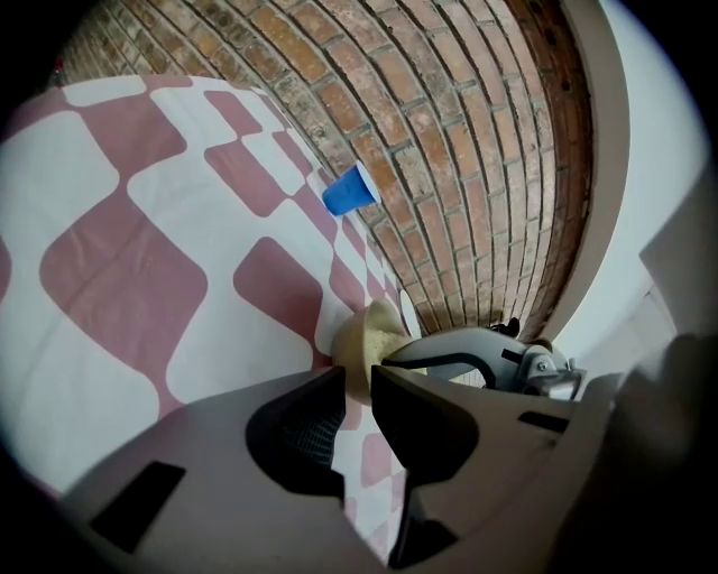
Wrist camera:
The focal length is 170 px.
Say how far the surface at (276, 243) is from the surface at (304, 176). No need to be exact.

roughly 6 inches

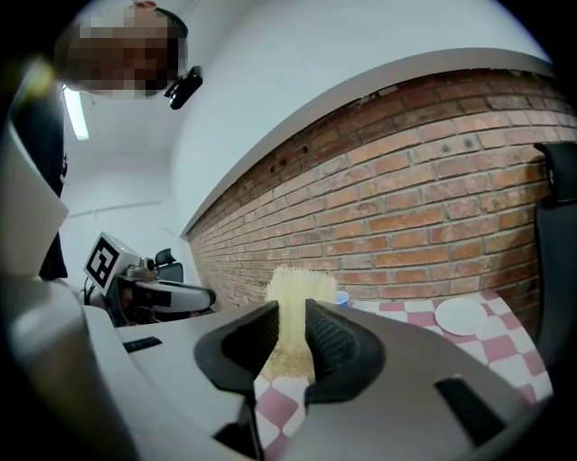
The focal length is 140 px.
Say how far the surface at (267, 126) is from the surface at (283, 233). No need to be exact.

roughly 18 inches

